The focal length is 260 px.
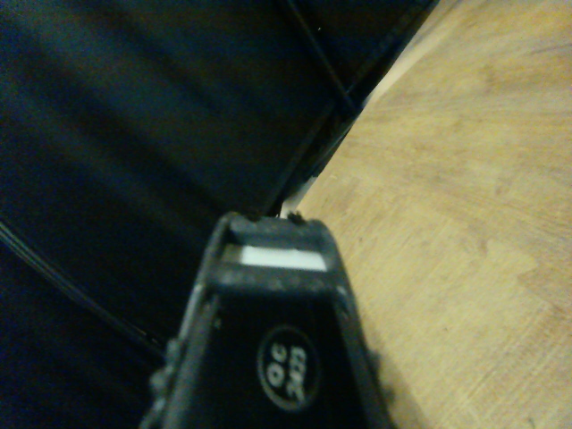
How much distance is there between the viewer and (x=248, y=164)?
1.804 feet

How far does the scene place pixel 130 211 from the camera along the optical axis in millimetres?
524

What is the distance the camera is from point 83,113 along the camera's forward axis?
479 mm

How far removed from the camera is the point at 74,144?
1.605 feet

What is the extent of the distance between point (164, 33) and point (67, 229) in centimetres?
39.3

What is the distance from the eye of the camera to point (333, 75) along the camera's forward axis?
0.538m

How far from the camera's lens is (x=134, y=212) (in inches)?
20.69

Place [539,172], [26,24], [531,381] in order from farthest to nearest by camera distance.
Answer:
[26,24] > [539,172] > [531,381]

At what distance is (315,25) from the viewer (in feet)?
1.717

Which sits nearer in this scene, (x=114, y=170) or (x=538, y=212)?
(x=538, y=212)

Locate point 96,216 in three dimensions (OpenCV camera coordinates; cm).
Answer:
(-29.6, 2.7, 51.6)

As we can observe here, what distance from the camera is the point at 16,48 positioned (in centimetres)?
43.3

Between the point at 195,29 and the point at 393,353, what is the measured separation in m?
0.561

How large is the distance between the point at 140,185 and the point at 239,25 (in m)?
0.351

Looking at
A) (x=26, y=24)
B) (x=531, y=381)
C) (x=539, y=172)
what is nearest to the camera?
(x=531, y=381)

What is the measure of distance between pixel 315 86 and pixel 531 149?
1.292 feet

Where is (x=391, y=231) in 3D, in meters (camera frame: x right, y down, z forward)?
(0.154, 0.035, 0.312)

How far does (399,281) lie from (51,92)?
0.580 metres

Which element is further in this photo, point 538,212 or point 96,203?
point 96,203

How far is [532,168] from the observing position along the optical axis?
0.215m

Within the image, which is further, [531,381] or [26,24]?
[26,24]

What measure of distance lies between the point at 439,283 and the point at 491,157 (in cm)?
13.1

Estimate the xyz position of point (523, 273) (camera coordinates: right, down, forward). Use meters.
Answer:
(0.188, 0.050, 0.185)
